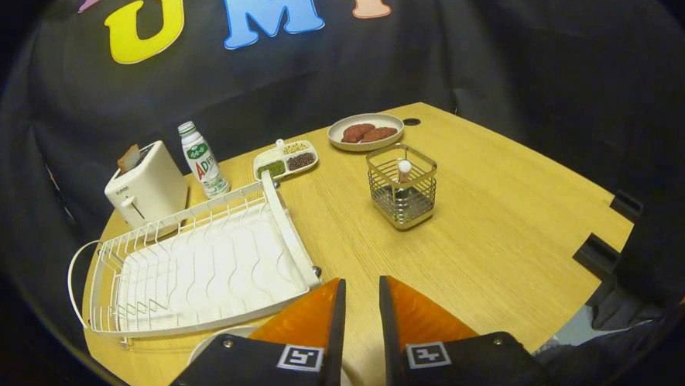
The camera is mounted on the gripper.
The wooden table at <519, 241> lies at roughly 25.9 cm from the camera.
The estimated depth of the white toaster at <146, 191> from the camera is 35.9 cm.
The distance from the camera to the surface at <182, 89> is 62.1 cm.
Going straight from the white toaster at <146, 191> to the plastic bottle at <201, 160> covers 13.5 cm.
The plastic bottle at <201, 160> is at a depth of 44.4 cm.
